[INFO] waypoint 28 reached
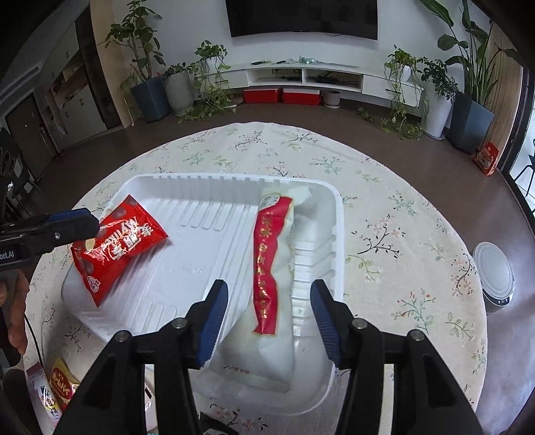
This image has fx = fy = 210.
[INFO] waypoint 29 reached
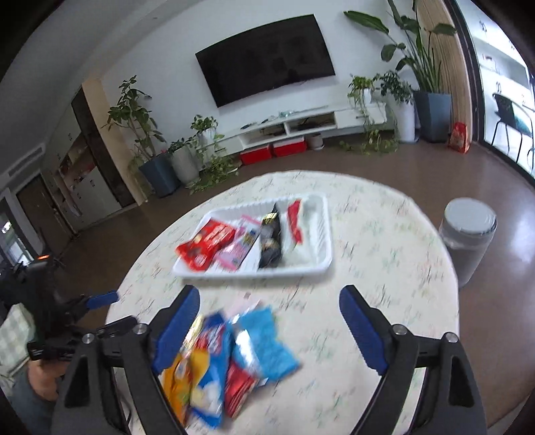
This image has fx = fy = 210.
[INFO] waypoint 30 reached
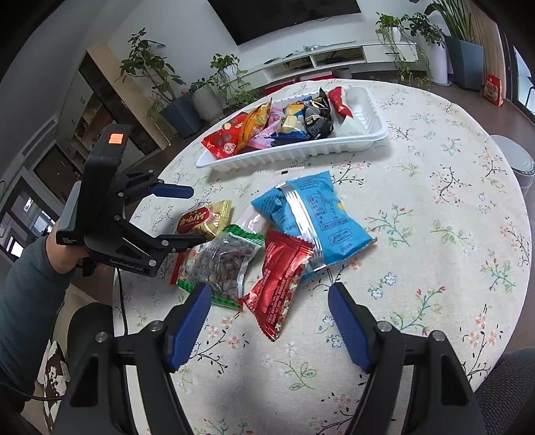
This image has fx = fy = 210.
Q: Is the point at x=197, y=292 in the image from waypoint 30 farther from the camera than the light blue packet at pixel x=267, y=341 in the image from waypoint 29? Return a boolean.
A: false
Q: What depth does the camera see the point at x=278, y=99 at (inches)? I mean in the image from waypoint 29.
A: 73.7
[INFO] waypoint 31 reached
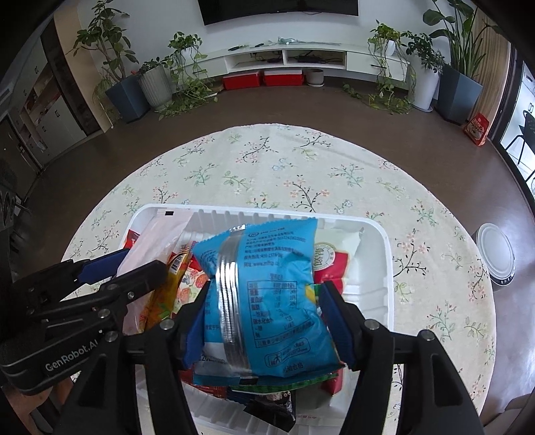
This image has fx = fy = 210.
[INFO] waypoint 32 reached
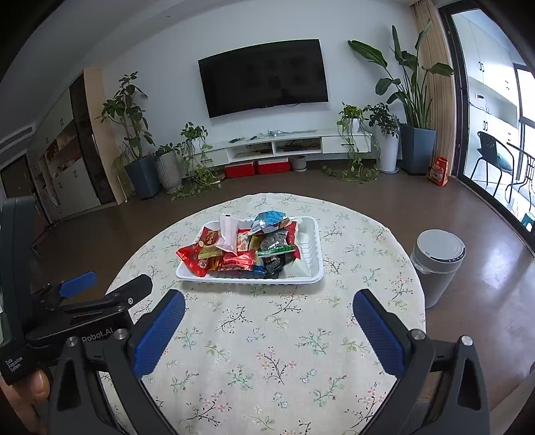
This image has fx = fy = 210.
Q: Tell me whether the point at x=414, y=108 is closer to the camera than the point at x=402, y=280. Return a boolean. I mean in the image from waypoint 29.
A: false
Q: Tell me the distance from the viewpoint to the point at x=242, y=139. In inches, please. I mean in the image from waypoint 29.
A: 78.5
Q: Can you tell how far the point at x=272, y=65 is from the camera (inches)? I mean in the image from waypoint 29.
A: 62.8
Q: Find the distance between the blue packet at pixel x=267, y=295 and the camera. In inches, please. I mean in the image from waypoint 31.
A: 3.7
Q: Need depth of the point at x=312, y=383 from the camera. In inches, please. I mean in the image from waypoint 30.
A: 4.1
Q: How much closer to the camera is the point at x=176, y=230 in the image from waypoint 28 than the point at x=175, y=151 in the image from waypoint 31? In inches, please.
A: 4.5
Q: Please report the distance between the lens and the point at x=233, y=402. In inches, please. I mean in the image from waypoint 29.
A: 6.0
